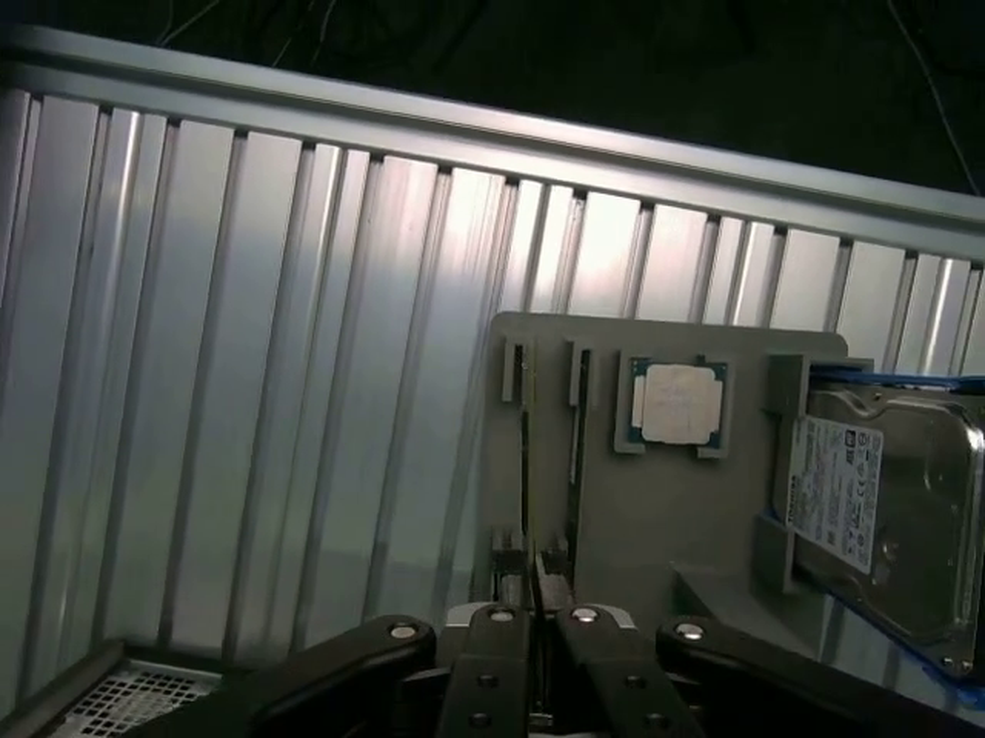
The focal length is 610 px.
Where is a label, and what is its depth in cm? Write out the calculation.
Position in the image: (836, 457)
Opposite edges: (827, 548), (839, 423)
Size in the image = sqrt((839 - 827)**2 + (548 - 423)**2) = 126 px
Physical size ~ 6.0 cm
Distance = focal length * physical size / size in the image = 610 * 6.0 / 126 = 29.0 cm
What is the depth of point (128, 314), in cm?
35.3
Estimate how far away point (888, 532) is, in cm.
24.5
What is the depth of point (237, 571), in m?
0.360
